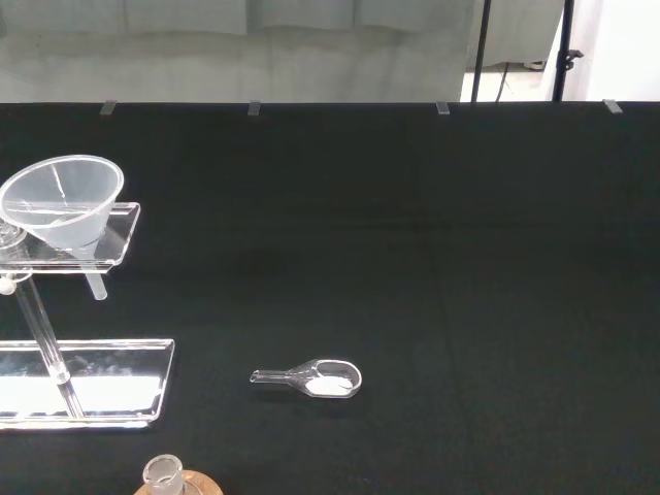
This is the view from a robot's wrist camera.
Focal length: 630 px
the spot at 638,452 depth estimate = 56.5 centimetres.
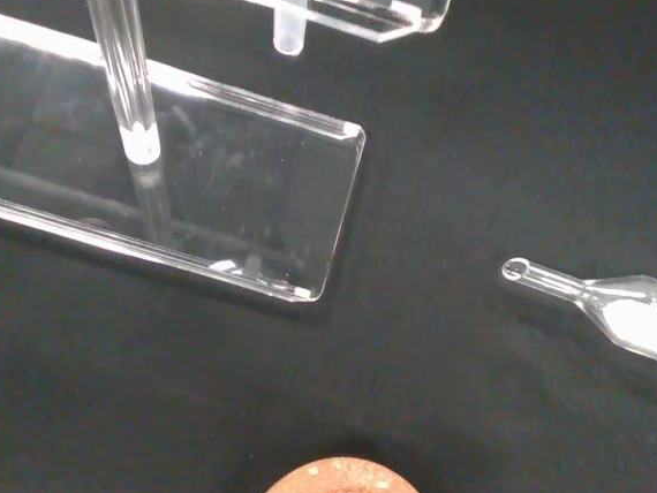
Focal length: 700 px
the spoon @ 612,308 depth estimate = 33.4 centimetres.
